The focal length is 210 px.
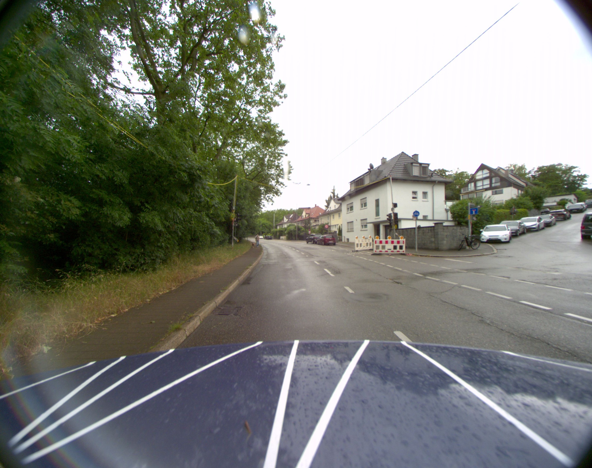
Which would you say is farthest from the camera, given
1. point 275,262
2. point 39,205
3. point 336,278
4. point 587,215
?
point 587,215

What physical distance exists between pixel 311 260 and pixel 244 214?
816 cm

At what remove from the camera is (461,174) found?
6997 centimetres

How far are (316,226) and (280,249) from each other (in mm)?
39613

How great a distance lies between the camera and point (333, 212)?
54278 mm

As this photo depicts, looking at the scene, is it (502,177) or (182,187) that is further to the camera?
(502,177)

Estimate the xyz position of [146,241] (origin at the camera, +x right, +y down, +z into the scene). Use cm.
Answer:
(-464, 15, 640)

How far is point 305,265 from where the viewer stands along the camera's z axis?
1103 cm

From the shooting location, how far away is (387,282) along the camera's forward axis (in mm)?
7202

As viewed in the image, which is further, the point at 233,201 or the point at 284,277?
the point at 233,201

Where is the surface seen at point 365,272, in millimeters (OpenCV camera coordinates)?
(2916, 1566, 8887)

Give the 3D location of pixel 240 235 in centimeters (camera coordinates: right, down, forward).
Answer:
(-682, -16, 2517)

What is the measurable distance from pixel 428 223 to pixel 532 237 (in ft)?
28.8

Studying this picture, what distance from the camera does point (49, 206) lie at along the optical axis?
3787 mm

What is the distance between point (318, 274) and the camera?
8.56 m

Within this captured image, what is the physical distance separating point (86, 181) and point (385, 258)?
530 inches

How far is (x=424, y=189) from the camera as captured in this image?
81.2 ft

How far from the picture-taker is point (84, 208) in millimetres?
4585

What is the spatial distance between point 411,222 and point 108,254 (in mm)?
22292

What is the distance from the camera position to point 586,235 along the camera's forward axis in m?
15.7

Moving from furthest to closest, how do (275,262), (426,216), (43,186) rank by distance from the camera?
1. (426,216)
2. (275,262)
3. (43,186)

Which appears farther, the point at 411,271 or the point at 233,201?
the point at 233,201

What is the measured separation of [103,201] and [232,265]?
250 inches
